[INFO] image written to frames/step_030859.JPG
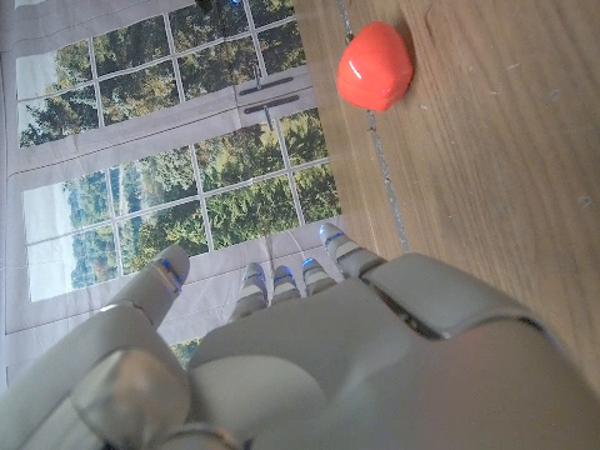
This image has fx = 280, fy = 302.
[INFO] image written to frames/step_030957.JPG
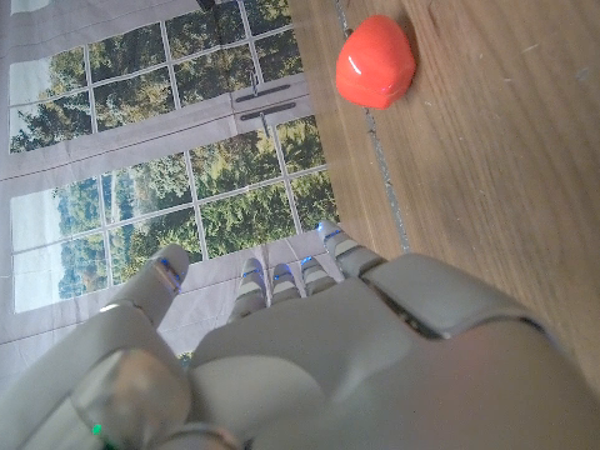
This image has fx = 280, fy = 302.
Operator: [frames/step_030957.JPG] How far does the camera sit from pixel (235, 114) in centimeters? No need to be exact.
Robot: 61 centimetres
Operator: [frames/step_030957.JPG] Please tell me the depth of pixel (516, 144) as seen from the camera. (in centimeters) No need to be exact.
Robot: 16 centimetres
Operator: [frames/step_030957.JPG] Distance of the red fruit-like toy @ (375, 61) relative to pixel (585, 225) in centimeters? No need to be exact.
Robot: 15 centimetres
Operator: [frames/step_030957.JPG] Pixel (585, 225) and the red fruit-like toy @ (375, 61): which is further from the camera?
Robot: The red fruit-like toy @ (375, 61)
